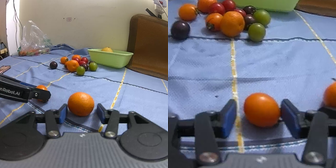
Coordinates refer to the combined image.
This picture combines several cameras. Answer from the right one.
I need the width of the orange tomato at (261, 110).
Answer: Around 3.0 centimetres.
What's the depth of the orange tomato at (261, 110) in this frame?
Answer: Around 13.8 centimetres.
